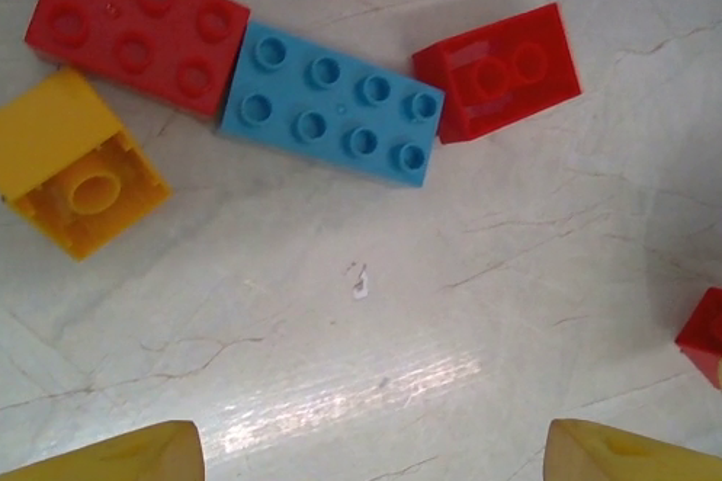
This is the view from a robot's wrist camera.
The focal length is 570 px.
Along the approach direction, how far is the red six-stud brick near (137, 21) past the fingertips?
8.7 cm
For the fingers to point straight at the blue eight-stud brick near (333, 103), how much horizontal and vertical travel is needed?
1.1 cm to the left; 3.4 cm up
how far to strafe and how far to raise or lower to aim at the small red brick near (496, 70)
4.1 cm to the right; 4.0 cm up
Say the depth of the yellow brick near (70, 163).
13.2 cm
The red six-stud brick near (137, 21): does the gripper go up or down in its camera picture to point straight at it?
up
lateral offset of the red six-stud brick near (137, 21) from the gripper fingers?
6.0 cm to the left
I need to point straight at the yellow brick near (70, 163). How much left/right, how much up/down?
7.0 cm to the left; 3.0 cm up
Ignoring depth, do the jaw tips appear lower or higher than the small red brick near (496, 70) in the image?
lower
